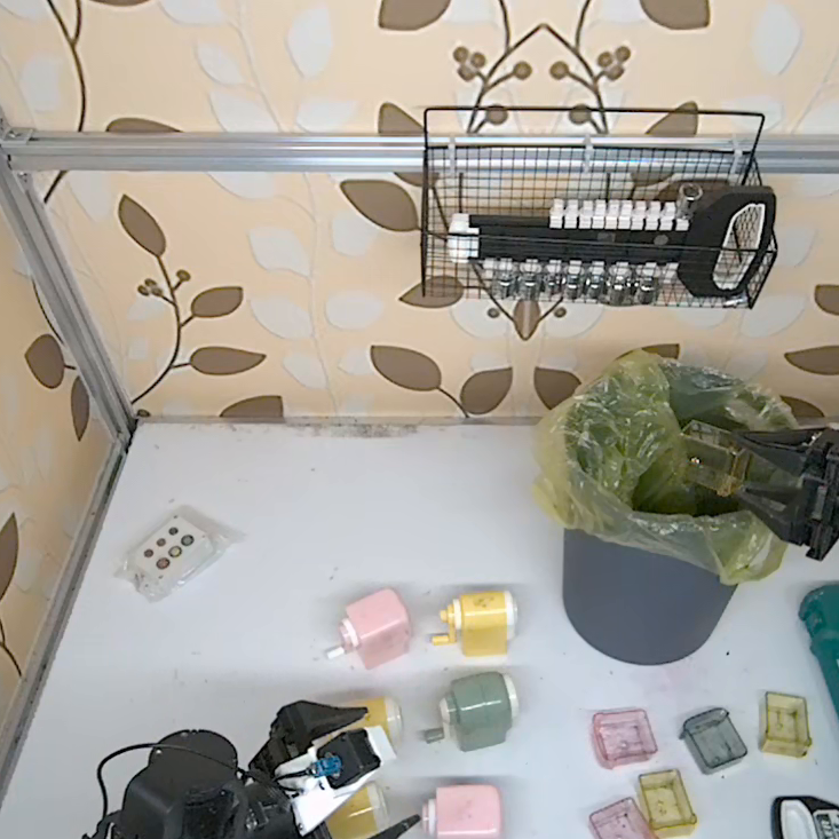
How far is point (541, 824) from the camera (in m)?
0.871
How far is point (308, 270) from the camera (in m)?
1.065
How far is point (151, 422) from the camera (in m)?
1.247
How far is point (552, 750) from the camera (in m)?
0.917
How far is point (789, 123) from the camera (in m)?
0.918
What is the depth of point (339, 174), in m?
0.969
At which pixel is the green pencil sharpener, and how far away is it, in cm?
(477, 709), 86.6 cm
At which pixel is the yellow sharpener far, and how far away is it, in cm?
(479, 624), 94.4 cm
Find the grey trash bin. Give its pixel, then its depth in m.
(627, 612), 1.002 m
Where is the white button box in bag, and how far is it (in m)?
(179, 544), 1.051 m
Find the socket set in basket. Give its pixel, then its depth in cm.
(720, 242), 85.0 cm
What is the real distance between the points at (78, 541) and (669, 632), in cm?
79.8
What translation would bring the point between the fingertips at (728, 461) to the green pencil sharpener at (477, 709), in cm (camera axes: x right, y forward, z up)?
-22.2, 11.8, -24.8
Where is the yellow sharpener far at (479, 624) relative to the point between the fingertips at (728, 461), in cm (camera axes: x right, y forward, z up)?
-22.0, 19.7, -17.2
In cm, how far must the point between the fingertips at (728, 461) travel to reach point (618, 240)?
27.1
